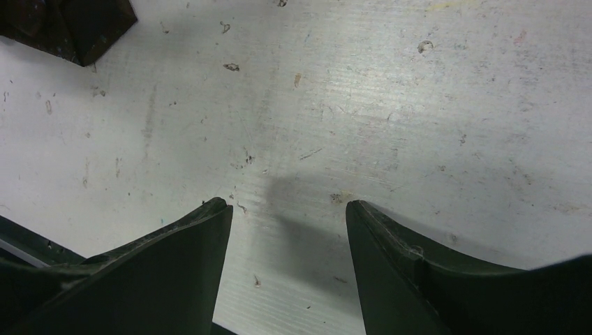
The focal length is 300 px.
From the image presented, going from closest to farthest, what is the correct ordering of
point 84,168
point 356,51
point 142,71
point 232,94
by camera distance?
point 356,51 < point 232,94 < point 142,71 < point 84,168

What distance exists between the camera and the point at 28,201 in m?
0.26

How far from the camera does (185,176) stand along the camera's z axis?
0.19 metres

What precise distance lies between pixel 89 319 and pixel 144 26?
19.9 centimetres

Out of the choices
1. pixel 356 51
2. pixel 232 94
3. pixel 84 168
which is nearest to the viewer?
pixel 356 51

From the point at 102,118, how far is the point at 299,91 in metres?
0.15

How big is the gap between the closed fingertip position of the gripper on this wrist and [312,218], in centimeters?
1.9

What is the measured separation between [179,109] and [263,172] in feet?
0.23

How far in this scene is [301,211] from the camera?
0.16 meters

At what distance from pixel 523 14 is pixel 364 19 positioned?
0.07 m

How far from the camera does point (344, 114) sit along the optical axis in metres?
0.15

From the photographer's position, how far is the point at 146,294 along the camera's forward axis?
6.5 cm

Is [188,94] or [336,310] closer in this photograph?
[336,310]

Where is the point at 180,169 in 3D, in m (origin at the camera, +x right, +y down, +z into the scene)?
(-0.072, 0.001, 0.193)

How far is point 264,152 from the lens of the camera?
0.556 feet

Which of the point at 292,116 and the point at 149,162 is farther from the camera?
the point at 149,162

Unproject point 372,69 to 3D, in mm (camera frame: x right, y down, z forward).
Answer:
(38, -47, 146)

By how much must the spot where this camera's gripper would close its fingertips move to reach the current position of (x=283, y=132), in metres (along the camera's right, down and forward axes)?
(-0.003, -0.037, 0.015)

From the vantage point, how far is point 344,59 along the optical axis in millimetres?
150

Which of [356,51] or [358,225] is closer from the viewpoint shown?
[358,225]

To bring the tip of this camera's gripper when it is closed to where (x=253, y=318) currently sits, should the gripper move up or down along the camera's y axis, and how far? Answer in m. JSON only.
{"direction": "down", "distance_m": 0.071}

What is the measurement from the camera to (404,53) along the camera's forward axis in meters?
0.14

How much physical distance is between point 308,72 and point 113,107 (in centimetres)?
14.7

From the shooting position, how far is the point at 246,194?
175 millimetres

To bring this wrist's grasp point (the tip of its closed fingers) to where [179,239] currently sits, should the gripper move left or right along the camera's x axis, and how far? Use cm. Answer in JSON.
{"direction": "left", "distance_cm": 3.1}

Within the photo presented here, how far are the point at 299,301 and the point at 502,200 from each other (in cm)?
11.1

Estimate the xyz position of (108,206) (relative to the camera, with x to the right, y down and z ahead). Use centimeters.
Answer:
(-13.5, 2.9, 22.0)
